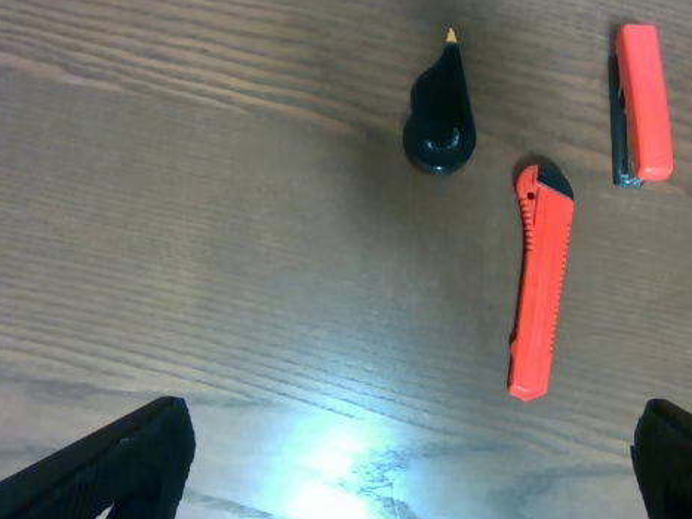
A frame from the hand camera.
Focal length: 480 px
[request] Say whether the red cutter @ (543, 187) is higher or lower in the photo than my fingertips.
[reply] higher
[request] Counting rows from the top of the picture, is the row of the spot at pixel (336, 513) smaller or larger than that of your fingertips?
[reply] larger
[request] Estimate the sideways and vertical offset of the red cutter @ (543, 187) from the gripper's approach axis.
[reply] 8.5 cm right / 2.5 cm down
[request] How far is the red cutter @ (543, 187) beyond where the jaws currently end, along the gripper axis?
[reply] 22.3 cm
